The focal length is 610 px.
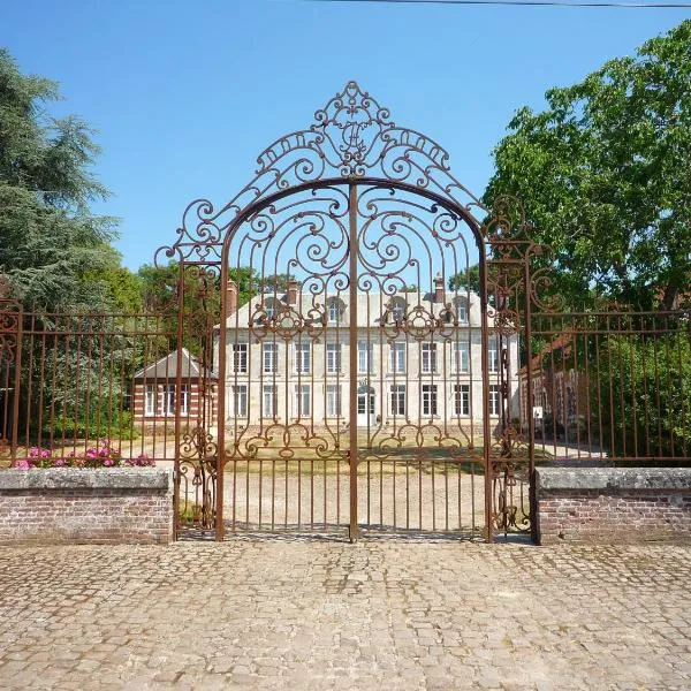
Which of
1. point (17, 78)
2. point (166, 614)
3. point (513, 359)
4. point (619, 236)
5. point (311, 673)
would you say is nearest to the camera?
point (311, 673)

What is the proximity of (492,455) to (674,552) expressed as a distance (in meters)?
2.09

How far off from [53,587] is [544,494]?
4.99 meters

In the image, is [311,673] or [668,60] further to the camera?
[668,60]

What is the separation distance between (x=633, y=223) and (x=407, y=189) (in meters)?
10.1

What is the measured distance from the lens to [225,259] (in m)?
7.31

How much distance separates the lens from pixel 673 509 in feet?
22.0

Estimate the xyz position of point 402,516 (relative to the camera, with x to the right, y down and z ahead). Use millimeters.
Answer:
(889, 2667, 9484)

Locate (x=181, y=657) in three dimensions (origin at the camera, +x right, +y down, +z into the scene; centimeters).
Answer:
(-106, 201, 392)

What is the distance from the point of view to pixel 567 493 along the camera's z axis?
6.75 metres

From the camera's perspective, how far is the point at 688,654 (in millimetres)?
3926

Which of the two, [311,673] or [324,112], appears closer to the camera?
[311,673]

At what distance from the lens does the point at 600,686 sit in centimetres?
353

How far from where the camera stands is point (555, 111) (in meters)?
16.6

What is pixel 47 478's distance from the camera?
680 centimetres

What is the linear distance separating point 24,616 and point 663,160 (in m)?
15.5

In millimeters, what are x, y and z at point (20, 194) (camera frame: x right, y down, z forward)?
(-9912, -4614, 18531)

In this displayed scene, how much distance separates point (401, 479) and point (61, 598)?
1097 centimetres

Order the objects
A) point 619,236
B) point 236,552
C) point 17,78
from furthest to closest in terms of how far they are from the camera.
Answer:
point 17,78 → point 619,236 → point 236,552

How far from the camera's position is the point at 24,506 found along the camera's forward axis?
6820mm

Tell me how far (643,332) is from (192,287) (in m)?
5.22

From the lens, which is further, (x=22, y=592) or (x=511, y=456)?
(x=511, y=456)

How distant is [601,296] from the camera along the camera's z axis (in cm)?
1558
